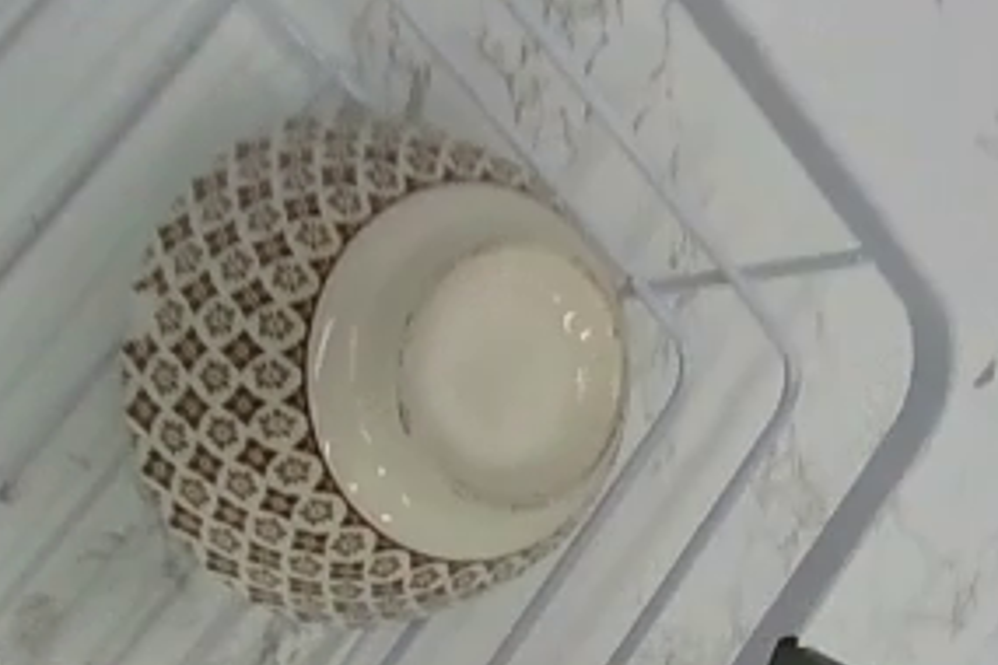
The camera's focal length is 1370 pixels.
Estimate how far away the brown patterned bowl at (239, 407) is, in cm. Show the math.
Real size ≈ 10.2 cm
Edge pixels: (372, 120), (372, 617)
Size in pixels = 617 − 120 = 497 px
Distance = focal length × real size ÷ size in pixels = 1370 × 10.2 ÷ 497 = 28.1 cm
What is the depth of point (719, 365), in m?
0.398
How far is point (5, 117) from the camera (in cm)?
29.3
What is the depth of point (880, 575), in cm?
44.3
